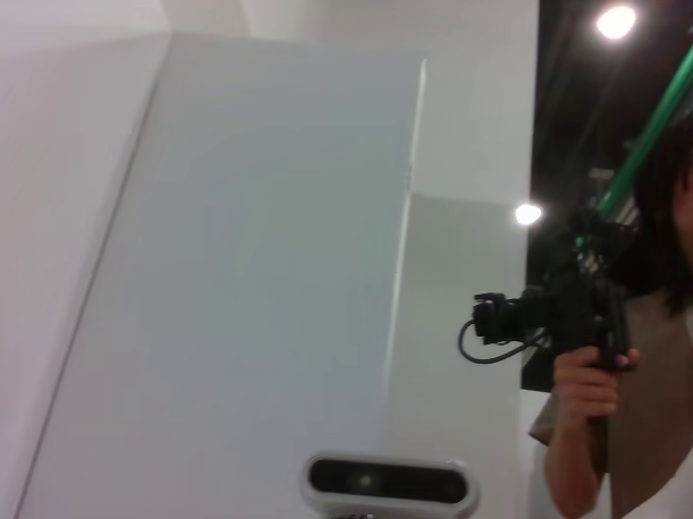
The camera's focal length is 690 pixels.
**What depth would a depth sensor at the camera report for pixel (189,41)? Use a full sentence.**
The distance between the lens and pixel (189,41) is 1.07 m.

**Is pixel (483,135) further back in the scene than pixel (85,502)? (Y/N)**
Y

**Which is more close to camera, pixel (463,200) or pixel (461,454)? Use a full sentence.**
Weighing pixel (463,200) against pixel (461,454) for camera distance, the nearer is pixel (461,454).

